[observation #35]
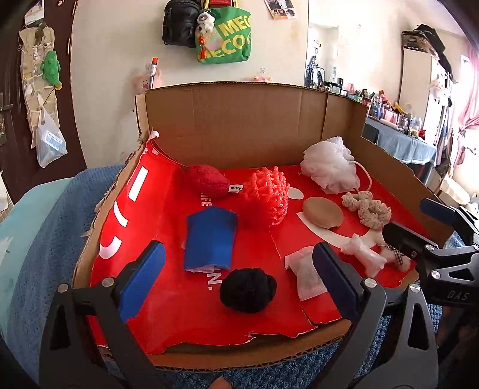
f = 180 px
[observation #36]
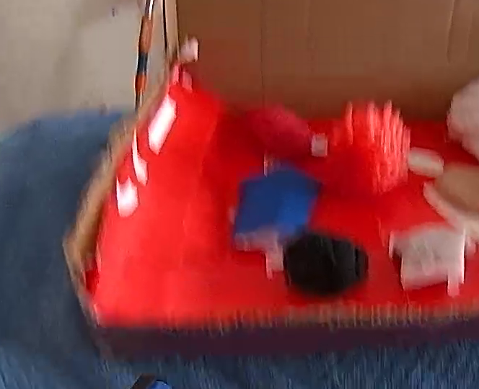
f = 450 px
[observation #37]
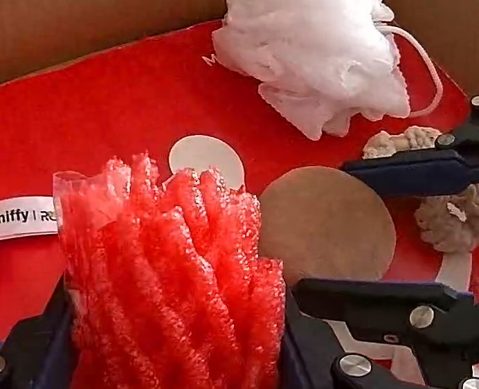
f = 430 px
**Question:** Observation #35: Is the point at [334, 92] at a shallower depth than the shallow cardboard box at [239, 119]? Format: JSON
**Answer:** {"answer": false}

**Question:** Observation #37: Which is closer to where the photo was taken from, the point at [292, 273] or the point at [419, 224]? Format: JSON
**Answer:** {"answer": "point at [292, 273]"}

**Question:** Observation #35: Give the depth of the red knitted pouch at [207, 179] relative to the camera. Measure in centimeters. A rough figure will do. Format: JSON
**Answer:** {"answer_cm": 22}

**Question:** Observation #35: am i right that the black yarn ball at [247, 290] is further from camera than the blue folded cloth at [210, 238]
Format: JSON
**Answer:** {"answer": false}

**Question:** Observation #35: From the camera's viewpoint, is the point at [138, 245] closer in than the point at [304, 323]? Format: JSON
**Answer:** {"answer": false}

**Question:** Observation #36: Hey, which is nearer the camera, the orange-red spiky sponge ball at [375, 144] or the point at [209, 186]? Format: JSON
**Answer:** {"answer": "orange-red spiky sponge ball at [375, 144]"}

